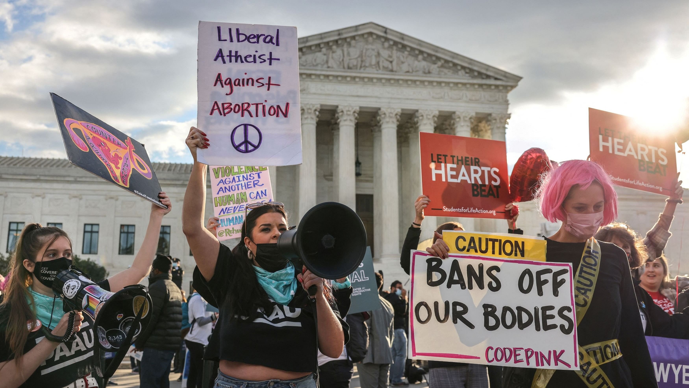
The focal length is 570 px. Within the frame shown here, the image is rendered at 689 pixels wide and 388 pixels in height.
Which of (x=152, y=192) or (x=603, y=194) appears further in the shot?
(x=152, y=192)

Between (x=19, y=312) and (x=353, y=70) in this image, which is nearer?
(x=19, y=312)

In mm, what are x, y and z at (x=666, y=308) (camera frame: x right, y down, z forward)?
(3234, 1148, 5750)

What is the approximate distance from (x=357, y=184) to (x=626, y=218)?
18186 mm

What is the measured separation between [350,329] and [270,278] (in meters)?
4.59

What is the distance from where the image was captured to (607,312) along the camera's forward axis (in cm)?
312

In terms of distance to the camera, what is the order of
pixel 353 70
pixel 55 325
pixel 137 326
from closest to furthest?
pixel 137 326, pixel 55 325, pixel 353 70

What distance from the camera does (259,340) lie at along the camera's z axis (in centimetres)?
289

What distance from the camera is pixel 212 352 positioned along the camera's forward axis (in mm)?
3020

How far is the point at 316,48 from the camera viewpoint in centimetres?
3538

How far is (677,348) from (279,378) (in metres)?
3.46

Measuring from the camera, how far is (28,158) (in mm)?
42344

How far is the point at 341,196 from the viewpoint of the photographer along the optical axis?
33.5 metres

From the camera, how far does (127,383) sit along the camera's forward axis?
12664mm

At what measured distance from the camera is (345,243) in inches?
103

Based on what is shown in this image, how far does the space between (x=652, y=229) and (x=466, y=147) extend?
6.83 ft

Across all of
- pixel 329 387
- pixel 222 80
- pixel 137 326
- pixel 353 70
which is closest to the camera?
pixel 137 326

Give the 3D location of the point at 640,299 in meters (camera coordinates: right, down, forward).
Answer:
(2.22, 0.79, 4.30)

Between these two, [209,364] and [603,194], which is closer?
[603,194]

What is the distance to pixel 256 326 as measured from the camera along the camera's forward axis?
2910 mm

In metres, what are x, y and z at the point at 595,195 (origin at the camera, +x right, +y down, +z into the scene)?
(1.44, 0.01, 3.27)

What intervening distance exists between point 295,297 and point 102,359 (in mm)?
1233

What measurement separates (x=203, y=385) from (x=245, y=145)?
13.7 feet
